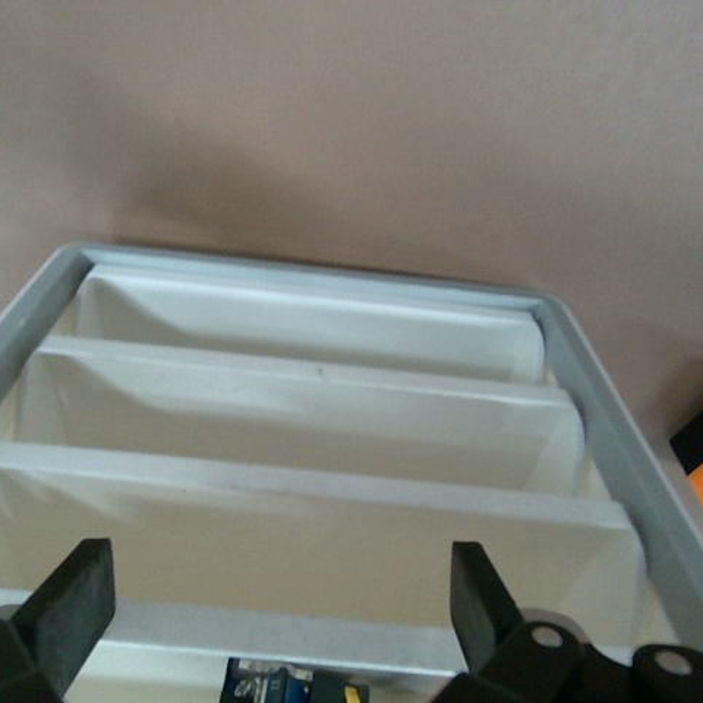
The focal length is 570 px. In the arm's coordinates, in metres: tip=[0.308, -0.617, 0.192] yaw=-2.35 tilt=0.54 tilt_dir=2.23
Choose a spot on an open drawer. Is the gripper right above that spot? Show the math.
Open drawer: at (284, 623)
Going straight down, the gripper lands at: (325, 269)
Error right in the picture ≈ 0.001 m
Error up in the picture ≈ -0.008 m
Picture right, in the arm's axes = (cos(yaw), sin(yaw)) = (cos(-2.35), sin(-2.35)) = (-0.703, -0.711)
Picture up, in the arm's axes = (-sin(yaw), cos(yaw)) = (0.711, -0.703)
Move = error right * picture right + error up * picture up = 0.001 * (-0.703, -0.711) + (-0.008) * (0.711, -0.703) = (-0.006, 0.005) m
Target = tip + move = (0.308, -0.617) + (-0.006, 0.005) = (0.302, -0.612) m
Length of the move = sqrt((-0.006)^2 + 0.005^2) = 0.008 m
Lined up (within 0.02 m)? 0.008 < 0.02, so yes
